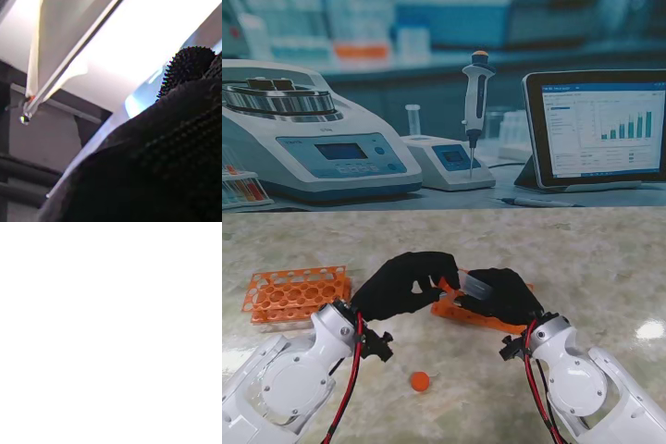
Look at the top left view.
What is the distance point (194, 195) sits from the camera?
0.063m

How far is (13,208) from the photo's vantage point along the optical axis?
2.553 m

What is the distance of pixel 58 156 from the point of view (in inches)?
123.90

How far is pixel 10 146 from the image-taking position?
3.074m

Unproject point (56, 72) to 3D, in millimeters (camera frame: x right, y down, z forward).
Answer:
(-181, -142, 1595)

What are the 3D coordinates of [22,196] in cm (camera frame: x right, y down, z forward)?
(-48.5, 50.4, 259.4)

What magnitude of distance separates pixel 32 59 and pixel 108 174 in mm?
1872

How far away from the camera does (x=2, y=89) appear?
367.7 cm

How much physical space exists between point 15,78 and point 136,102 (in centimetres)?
262.2

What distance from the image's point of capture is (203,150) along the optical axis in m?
0.067

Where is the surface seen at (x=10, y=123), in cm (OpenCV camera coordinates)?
(-67.5, 9.2, 322.2)

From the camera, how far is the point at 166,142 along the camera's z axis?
6.6 centimetres

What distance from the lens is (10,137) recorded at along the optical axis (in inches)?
122.68

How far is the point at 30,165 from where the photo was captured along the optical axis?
9.408 ft
